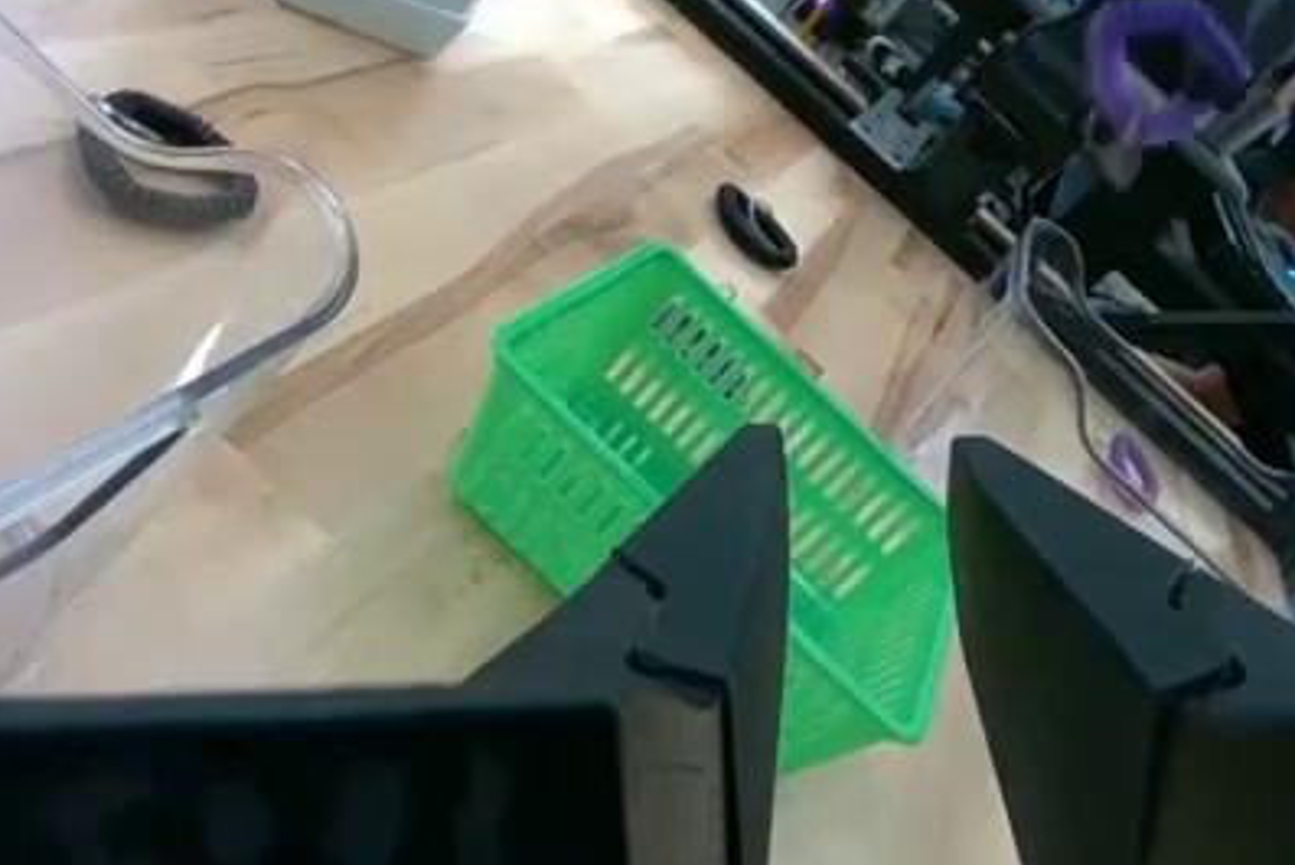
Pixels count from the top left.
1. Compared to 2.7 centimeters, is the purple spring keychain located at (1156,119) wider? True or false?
True
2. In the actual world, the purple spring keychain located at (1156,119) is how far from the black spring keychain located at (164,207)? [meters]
0.278 meters
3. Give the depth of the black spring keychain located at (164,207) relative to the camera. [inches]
11.8 inches
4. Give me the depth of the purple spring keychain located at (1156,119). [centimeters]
28.5 centimeters
